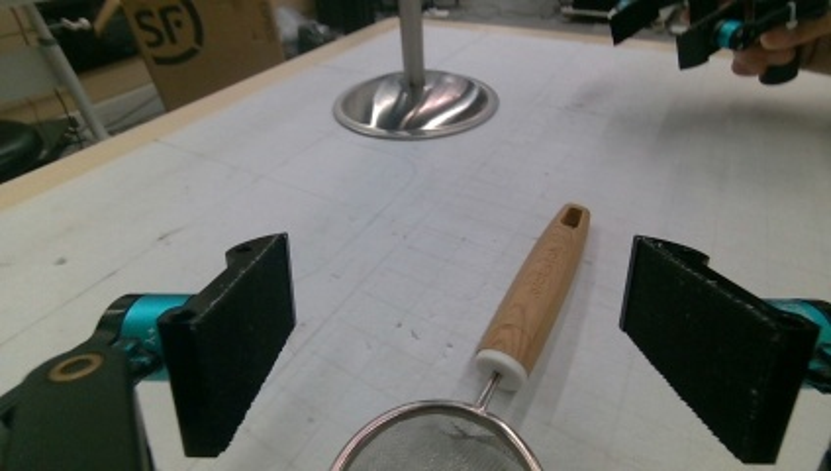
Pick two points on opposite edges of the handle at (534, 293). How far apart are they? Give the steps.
True size ≈ 2.2 cm
Opposite edges: (513, 282), (560, 306)
Size in pixels = √((560 − 513)² + (306 − 282)²) = 53 px
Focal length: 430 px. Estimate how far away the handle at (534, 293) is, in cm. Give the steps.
Depth = focal length × true size / size in pixels = 430 × 2.2 / 53 = 17.8 cm
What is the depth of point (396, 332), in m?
0.19
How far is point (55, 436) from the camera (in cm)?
4.6
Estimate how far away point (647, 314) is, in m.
0.09
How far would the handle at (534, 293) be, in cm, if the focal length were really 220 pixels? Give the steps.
Depth = focal length × true size / size in pixels = 220 × 2.2 / 53 = 9.1 cm
